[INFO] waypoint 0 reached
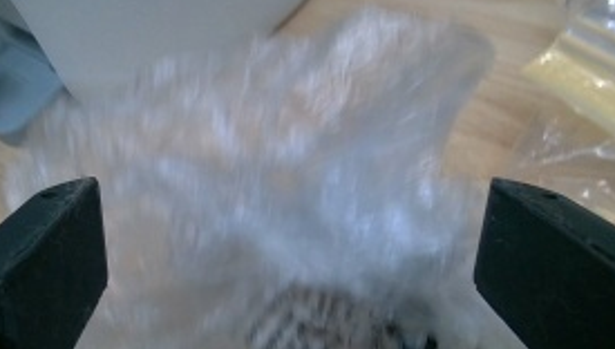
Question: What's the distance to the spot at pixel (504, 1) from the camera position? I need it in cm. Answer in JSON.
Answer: {"result_cm": 24.7}

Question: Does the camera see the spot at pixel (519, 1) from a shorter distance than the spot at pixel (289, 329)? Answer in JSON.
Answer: {"result": false}

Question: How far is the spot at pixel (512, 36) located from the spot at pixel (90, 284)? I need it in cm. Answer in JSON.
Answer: {"result_cm": 21.4}

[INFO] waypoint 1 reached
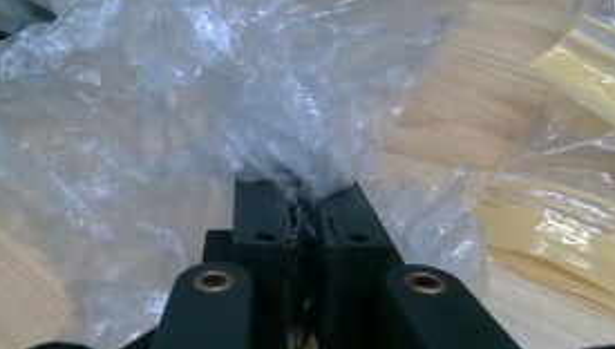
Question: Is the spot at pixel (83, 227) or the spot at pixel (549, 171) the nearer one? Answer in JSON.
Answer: {"result": "spot at pixel (83, 227)"}

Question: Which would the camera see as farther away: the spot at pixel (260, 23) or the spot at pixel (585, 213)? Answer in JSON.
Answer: {"result": "spot at pixel (585, 213)"}

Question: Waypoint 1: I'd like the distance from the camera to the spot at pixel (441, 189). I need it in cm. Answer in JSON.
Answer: {"result_cm": 17.8}

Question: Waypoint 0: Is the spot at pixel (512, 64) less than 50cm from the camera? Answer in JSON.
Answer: {"result": true}

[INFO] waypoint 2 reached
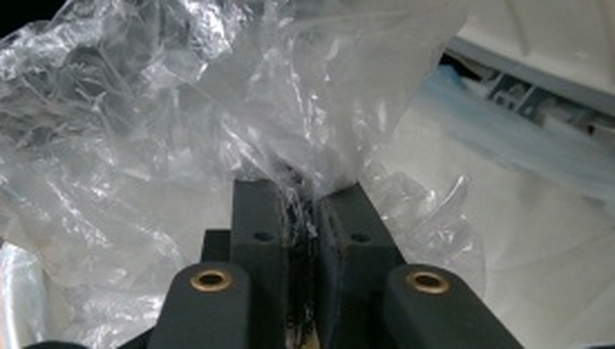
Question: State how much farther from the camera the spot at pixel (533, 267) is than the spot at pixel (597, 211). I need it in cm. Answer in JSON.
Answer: {"result_cm": 3.7}

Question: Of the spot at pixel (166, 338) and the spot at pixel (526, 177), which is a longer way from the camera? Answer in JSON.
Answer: {"result": "spot at pixel (526, 177)"}

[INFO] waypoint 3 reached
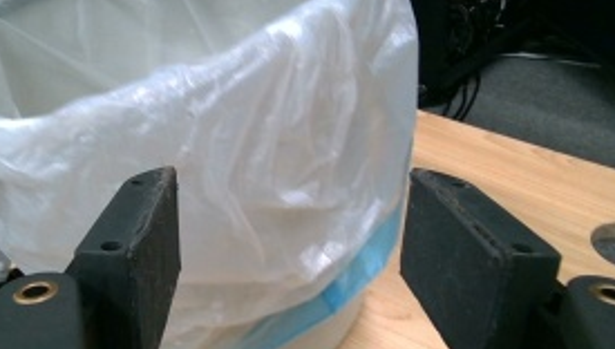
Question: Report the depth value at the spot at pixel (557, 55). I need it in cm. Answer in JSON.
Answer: {"result_cm": 184.5}

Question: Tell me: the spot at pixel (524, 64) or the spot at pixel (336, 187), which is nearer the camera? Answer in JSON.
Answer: {"result": "spot at pixel (336, 187)"}

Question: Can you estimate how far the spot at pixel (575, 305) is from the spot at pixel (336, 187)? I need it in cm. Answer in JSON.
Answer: {"result_cm": 13.9}

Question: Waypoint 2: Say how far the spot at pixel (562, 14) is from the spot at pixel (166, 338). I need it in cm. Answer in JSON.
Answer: {"result_cm": 14.8}

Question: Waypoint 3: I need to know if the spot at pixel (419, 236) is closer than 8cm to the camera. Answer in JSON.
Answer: {"result": false}

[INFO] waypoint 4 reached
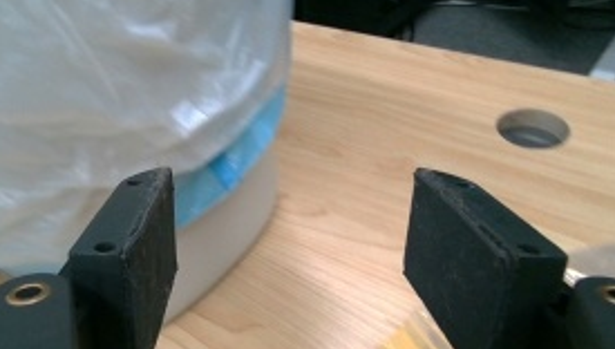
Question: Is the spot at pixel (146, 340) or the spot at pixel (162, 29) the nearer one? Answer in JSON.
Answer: {"result": "spot at pixel (146, 340)"}

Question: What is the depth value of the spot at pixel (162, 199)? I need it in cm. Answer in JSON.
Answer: {"result_cm": 9.2}

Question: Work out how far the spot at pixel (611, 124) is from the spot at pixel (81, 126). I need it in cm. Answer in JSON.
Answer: {"result_cm": 37.4}

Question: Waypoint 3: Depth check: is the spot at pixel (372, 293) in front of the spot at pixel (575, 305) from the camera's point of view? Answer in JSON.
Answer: {"result": false}

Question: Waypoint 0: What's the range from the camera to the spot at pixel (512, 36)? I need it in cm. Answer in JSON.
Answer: {"result_cm": 23.1}

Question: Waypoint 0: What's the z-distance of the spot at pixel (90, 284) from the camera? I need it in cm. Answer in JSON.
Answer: {"result_cm": 8.0}

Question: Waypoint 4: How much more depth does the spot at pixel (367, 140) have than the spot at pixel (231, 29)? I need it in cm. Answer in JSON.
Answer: {"result_cm": 19.2}

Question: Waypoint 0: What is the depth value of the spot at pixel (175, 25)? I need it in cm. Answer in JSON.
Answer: {"result_cm": 18.6}

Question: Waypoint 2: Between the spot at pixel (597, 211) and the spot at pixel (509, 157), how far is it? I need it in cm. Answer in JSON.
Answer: {"result_cm": 3.4}

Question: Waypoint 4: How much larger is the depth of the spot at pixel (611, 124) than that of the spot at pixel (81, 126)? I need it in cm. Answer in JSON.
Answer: {"result_cm": 22.1}

